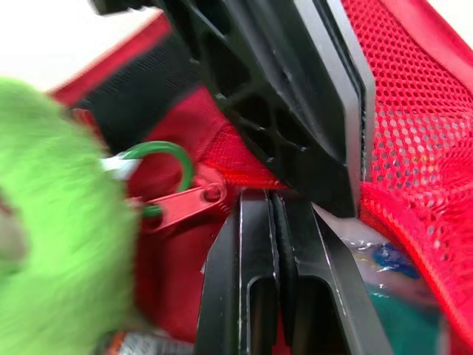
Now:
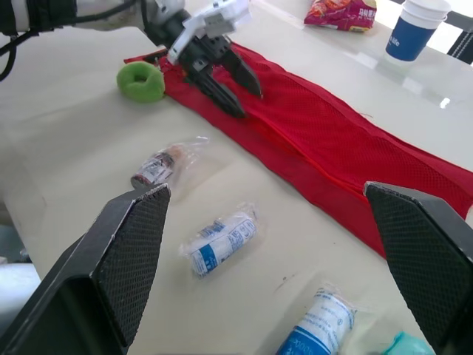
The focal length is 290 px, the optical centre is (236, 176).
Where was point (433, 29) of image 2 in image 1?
out of view
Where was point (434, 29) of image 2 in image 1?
out of view
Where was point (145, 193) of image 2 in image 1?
on the gripper
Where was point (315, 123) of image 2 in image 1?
out of view
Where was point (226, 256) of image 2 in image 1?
out of view
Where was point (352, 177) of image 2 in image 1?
out of view
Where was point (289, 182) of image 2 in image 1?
out of view
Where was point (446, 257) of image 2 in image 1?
on the gripper
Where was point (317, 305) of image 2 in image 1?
out of view
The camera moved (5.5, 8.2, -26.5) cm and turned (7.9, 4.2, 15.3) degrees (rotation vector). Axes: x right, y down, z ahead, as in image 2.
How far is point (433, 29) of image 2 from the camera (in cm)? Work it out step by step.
Same point in image 1: out of view, so can't triangulate
Depth ~ 48.3 cm
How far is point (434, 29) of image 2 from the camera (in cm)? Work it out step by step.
Same point in image 1: out of view, so can't triangulate
Depth ~ 48.4 cm
